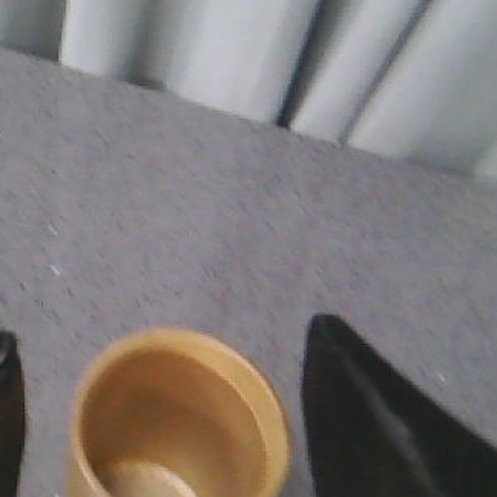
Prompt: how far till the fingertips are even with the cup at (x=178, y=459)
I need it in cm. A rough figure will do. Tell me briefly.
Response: 20 centimeters along the approach axis.

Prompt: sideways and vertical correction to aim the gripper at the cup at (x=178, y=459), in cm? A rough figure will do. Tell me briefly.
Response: The offset is 1 centimeter right and 19 centimeters down.

